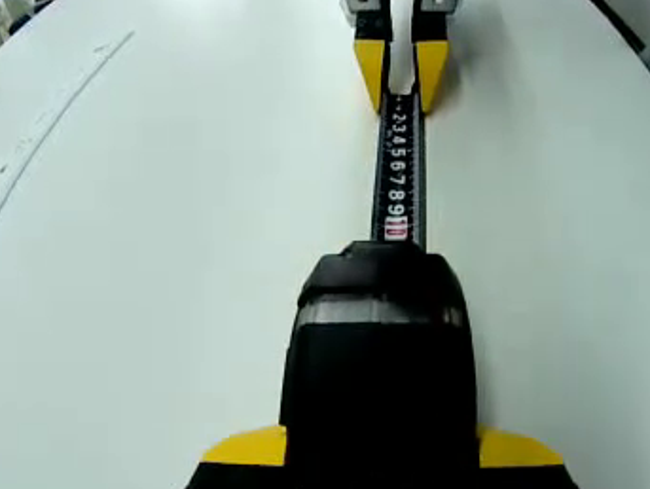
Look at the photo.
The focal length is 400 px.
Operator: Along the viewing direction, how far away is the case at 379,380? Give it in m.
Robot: 0.077
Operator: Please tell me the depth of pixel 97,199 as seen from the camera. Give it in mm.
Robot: 246
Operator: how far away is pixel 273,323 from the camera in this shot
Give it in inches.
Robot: 7.1
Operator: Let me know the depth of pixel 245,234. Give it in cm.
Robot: 21.0
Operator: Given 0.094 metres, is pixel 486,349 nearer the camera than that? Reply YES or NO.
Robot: NO.
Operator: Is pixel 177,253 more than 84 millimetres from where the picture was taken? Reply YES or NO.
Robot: YES.
